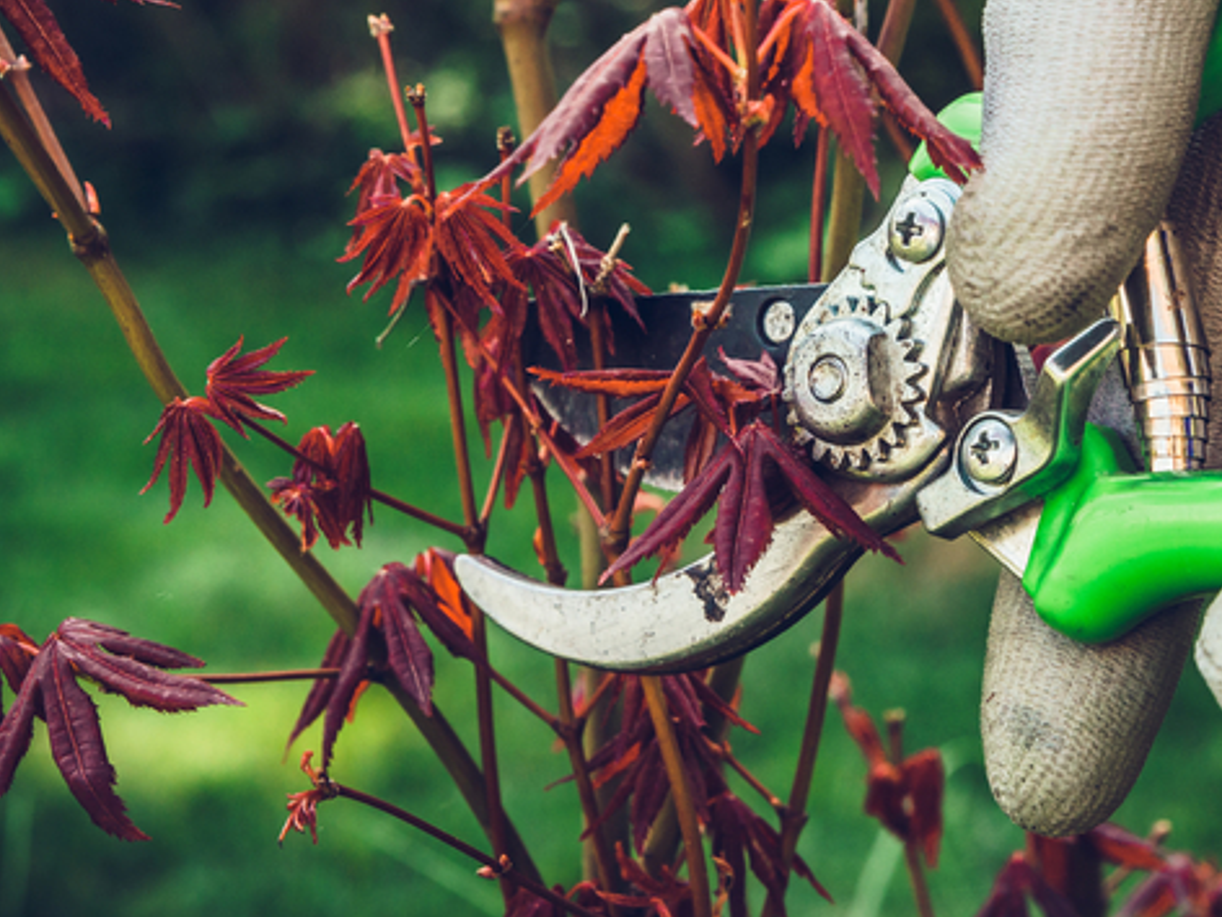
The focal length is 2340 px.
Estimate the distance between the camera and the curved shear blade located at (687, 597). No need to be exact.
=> 311 millimeters.
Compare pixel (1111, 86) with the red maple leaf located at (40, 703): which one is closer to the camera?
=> Pixel (1111, 86).
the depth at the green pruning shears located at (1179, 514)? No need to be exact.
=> 286 millimeters.
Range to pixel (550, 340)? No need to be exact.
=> 327 millimeters.
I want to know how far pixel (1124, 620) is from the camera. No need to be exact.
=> 292 millimeters.
